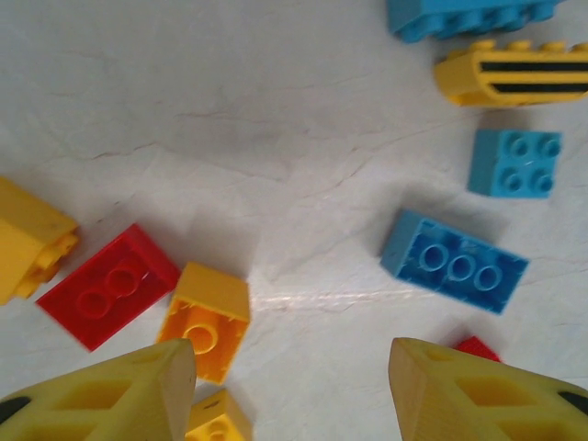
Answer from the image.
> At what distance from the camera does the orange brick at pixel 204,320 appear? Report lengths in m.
0.14 m
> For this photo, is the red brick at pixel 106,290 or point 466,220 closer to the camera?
the red brick at pixel 106,290
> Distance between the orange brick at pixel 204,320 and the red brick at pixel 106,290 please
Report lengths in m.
0.05 m
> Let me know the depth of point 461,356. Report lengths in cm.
8 cm
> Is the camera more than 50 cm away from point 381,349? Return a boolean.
false
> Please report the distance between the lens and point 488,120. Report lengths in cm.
18 cm
